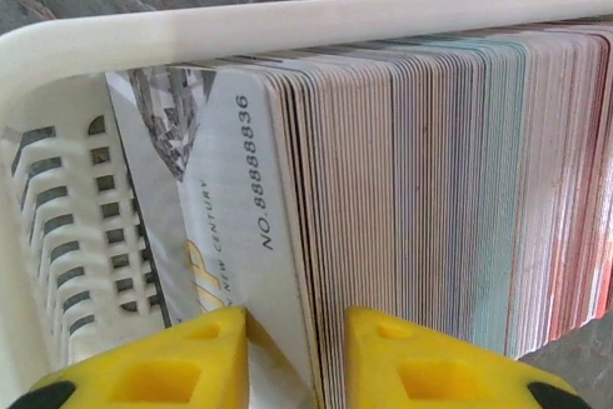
What move do the gripper fingers need, in their own frame, to reach the card holder at 270,19?
[a] left: 0.6cm / down: 5.5cm / forward: 1.8cm
[b] left: 0.6cm / up: 5.5cm / forward: 1.8cm
b
What move do the gripper fingers need, in their own frame, to reach the tilted card at 239,176?
[a] left: 1.0cm / up: 3.2cm / forward: 0.2cm
[b] left: 1.0cm / down: 3.2cm / forward: 0.2cm
a
